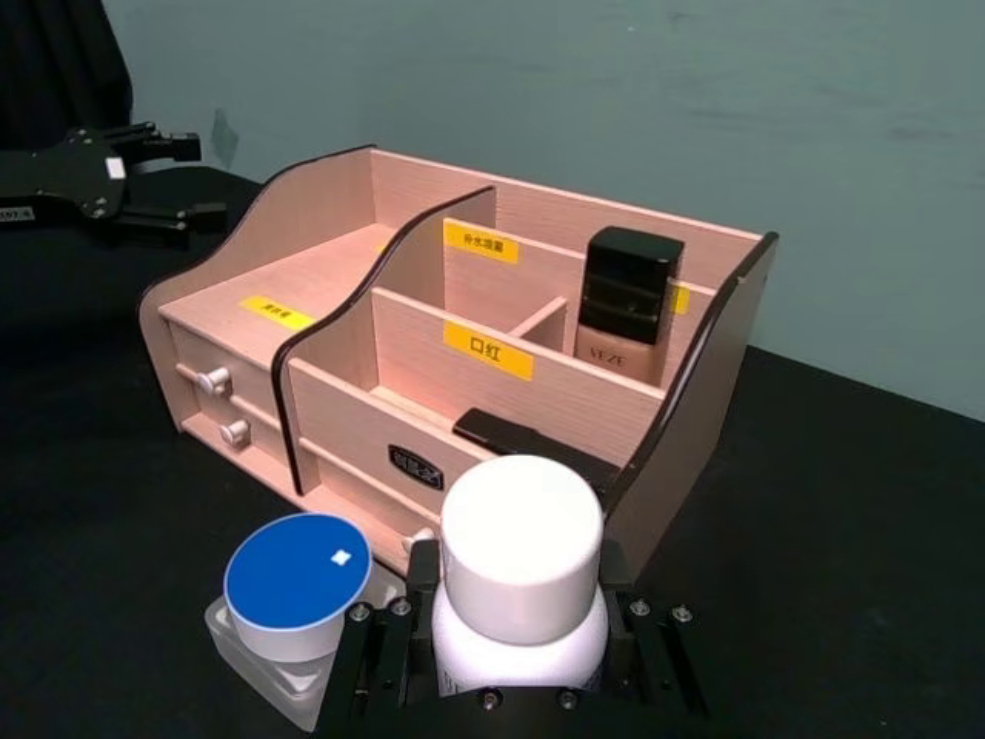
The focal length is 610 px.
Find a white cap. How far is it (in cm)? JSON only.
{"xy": [520, 519], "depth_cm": 12.3}
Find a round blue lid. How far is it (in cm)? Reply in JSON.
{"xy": [299, 570], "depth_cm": 22.5}
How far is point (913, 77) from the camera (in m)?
0.357
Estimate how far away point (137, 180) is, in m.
0.792
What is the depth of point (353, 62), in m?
0.619
